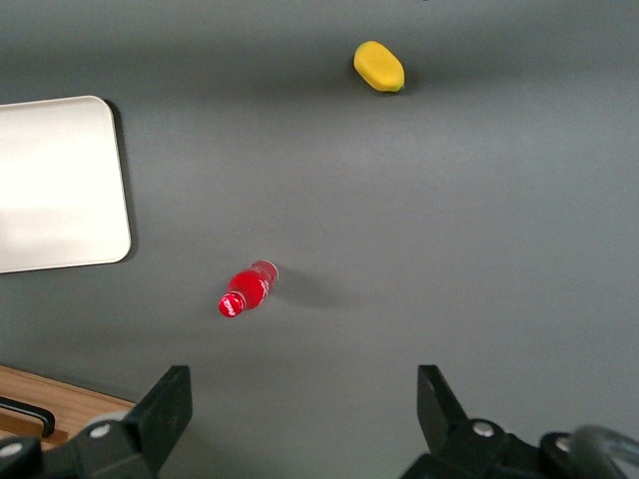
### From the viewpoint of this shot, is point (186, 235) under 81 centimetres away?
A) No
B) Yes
B

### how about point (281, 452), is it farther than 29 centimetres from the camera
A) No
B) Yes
B

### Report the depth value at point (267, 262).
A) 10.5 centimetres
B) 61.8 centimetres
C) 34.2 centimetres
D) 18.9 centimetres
B

